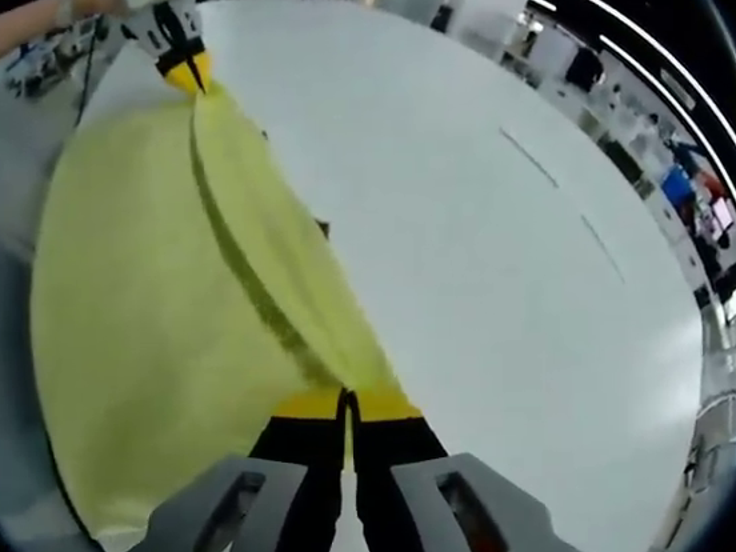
- What is the distance between the camera and the spot at pixel (155, 383)?
A: 10.5 centimetres
B: 15.6 centimetres
- A
- Tell me: the spot at pixel (166, 55) or the spot at pixel (562, 91), which is nearer the camera?
A: the spot at pixel (166, 55)
B: the spot at pixel (562, 91)
- A
- How much further away from here is the spot at pixel (552, 151) than the spot at pixel (270, 318)?
A: 17.6 centimetres
B: 25.3 centimetres
- B
- i need the depth for the spot at pixel (288, 187)
A: 36.9 centimetres
B: 138.6 centimetres
C: 19.0 centimetres
D: 71.5 centimetres
- C
- Need depth of the spot at pixel (436, 432) from the camera.
A: 7.3 centimetres
B: 13.6 centimetres
C: 3.9 centimetres
D: 2.1 centimetres
- B
- Find the distance between the spot at pixel (166, 55) and the spot at pixel (288, 187).
A: 20.9 centimetres
B: 10.5 centimetres
- A
